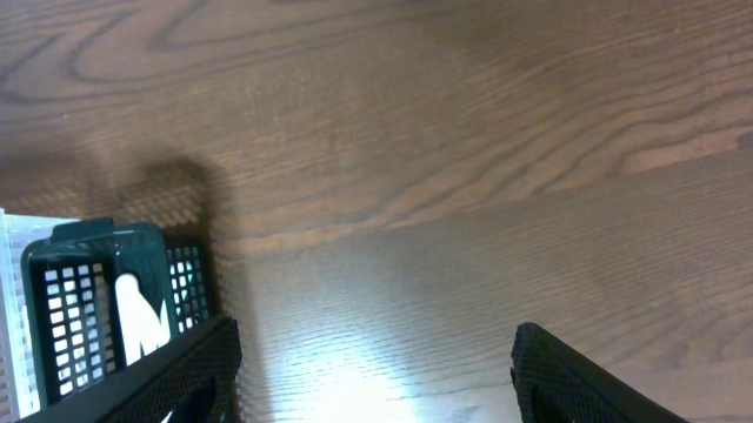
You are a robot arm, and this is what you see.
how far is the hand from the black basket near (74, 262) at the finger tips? 0.383 metres
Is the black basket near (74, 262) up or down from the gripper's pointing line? down
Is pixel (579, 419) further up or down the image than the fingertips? down
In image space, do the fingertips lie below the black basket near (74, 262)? yes
